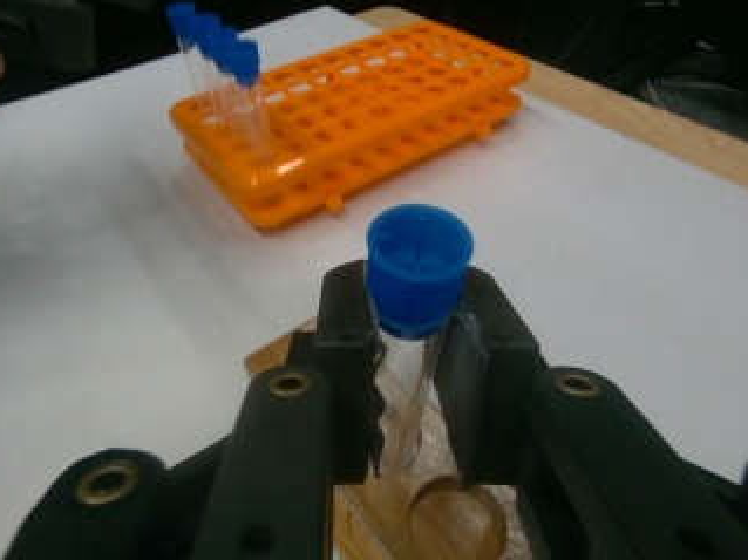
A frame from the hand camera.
Quick check: width of the blue cap at (420, 244) in m? Format: JSON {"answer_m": 0.014}
From where this photo was taken, how far away is the orange rack in m? Format: JSON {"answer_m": 0.347}
how far away is the blue cap at (420, 244) from the camera in this shot
Give it in m. Format: JSON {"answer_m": 0.073}
